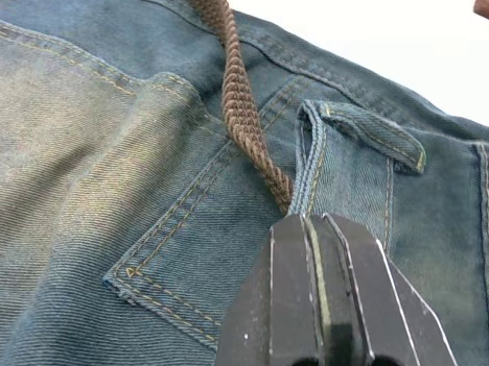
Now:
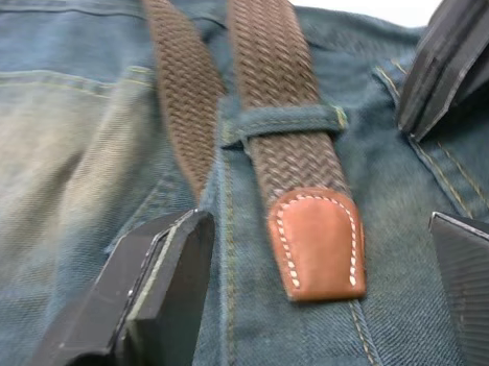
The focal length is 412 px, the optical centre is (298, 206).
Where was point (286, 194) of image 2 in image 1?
moved
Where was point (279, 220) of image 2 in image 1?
moved
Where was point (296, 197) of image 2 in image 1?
moved
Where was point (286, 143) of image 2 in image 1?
moved
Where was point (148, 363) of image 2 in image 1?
on the gripper
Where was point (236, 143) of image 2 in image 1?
moved
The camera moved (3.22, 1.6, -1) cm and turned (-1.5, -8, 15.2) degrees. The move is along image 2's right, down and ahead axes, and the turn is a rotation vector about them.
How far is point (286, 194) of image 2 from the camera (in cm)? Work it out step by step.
Match in image 1: it moved, so can't triangulate
Depth ≈ 13.2 cm
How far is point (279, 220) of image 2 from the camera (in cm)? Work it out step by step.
Match in image 1: it moved, so can't triangulate
Depth ≈ 12.6 cm
